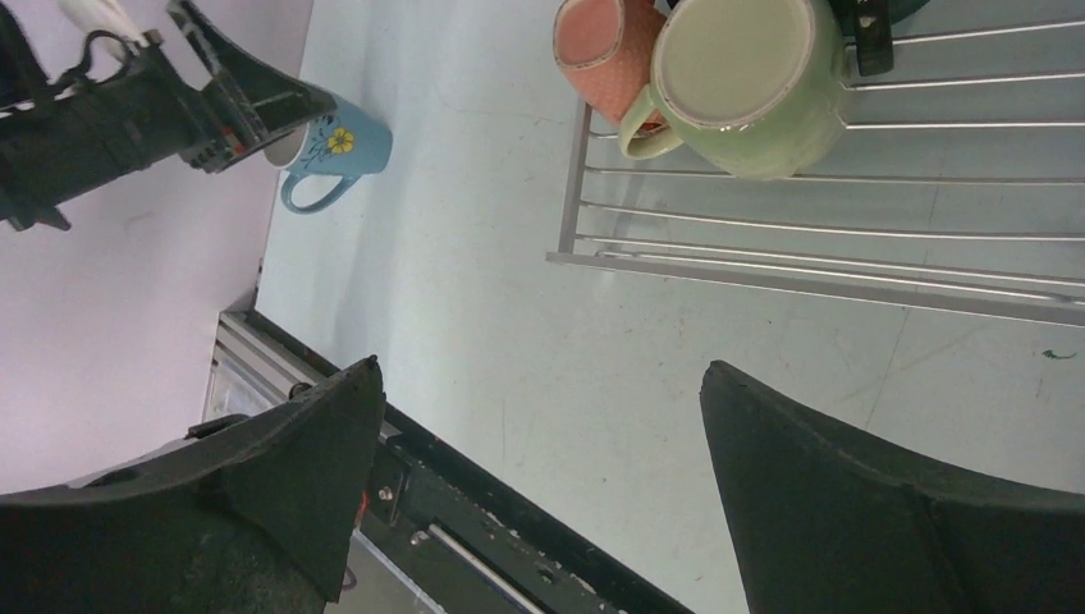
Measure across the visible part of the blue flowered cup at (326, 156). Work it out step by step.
Real size ≈ 11.4 cm
Endpoints: (281, 193), (374, 119)
Size in the image = √((374 − 281)² + (193 − 119)²) = 119 px
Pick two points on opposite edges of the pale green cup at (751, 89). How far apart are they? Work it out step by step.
Real size ≈ 9.6 cm
Endpoints: (642, 89), (846, 89)
Size in the image = 846 − 642 = 204 px
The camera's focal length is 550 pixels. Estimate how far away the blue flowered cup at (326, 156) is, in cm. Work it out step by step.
Depth = focal length × real size / size in the image = 550 × 11.4 / 119 = 52.7 cm
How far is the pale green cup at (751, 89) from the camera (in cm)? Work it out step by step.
Depth = focal length × real size / size in the image = 550 × 9.6 / 204 = 25.9 cm
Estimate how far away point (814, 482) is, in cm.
8.7
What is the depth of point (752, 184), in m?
0.370
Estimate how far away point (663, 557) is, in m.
0.409
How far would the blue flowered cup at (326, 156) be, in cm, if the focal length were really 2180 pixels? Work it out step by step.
Depth = focal length × real size / size in the image = 2180 × 11.4 / 119 = 208.8 cm
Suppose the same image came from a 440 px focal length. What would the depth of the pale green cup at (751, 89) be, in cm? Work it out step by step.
Depth = focal length × real size / size in the image = 440 × 9.6 / 204 = 20.7 cm
